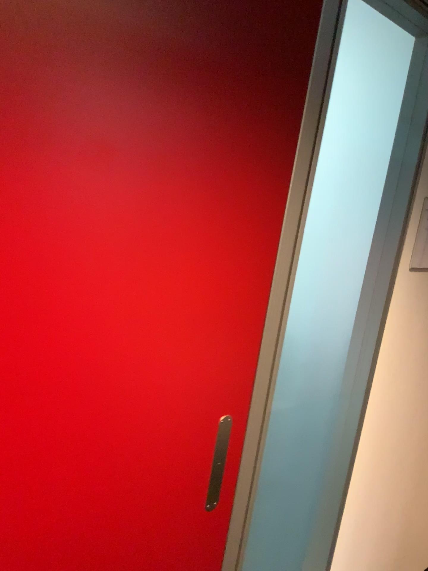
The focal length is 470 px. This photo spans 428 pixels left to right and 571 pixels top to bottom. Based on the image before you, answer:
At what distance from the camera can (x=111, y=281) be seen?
2.62ft

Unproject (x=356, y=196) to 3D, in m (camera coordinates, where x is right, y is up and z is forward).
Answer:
(0.41, 0.24, 1.36)

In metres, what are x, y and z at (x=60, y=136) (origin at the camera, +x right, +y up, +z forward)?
(-0.22, 0.21, 0.69)

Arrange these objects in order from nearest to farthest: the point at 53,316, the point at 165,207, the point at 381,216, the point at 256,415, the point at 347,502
the point at 53,316 → the point at 165,207 → the point at 256,415 → the point at 381,216 → the point at 347,502

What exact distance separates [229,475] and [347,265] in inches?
27.3

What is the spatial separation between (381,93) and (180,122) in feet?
2.55

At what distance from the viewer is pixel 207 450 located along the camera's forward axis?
1049 millimetres

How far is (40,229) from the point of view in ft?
2.30

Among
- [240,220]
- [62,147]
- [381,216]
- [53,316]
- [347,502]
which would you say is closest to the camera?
[62,147]

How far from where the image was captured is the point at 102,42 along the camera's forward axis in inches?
27.4

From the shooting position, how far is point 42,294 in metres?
0.73

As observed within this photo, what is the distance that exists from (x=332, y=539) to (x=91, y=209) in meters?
1.37

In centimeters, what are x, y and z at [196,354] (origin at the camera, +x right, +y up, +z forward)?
(-3, -15, 96)

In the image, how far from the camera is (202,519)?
43.3 inches

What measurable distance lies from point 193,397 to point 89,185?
0.49m

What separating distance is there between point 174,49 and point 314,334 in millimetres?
881

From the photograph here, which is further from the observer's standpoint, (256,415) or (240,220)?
(256,415)

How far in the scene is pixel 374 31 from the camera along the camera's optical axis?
4.09 ft

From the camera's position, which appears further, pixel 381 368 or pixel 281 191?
pixel 381 368

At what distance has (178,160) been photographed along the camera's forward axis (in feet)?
2.71

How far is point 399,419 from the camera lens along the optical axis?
1.63 m

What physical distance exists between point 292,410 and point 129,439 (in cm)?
63

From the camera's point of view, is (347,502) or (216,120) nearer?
(216,120)
